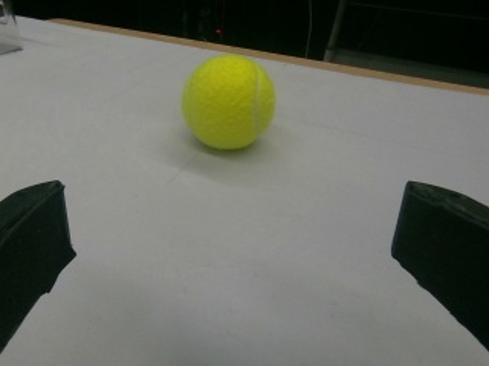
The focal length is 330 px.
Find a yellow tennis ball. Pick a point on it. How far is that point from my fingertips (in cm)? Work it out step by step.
Where the fingertips would meet: at (228, 202), depth ≈ 11.2 cm
Yellow tennis ball: at (228, 92), depth ≈ 21.1 cm
Ahead = object depth - fingertip depth = 21.1 - 11.2 = 9.9 cm
Right of the fingertips ≈ 0.8 cm
Down from the fingertips ≈ -6.4 cm
Straight-line distance = √(ahead² + right² + down²) = √(9.9² + 0.8² + (-6.4)²) = 11.8 cm
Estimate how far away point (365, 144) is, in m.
0.268
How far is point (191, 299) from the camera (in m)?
0.153
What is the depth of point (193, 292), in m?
0.155
